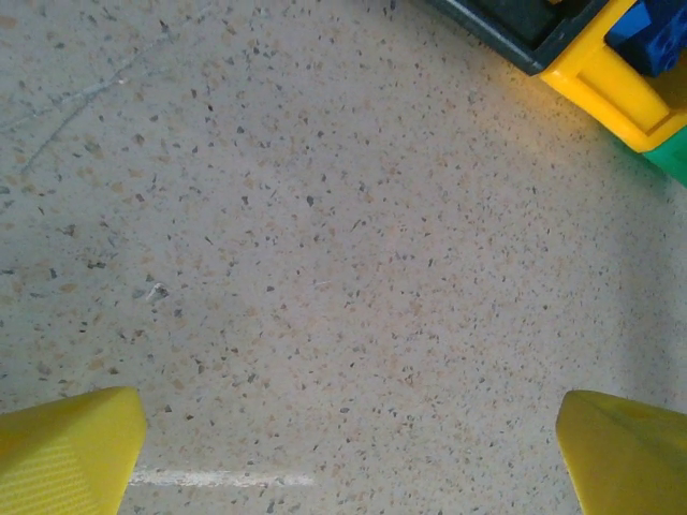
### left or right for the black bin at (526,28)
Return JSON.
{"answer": "right"}

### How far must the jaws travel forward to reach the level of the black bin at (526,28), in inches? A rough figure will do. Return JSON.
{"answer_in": 6}

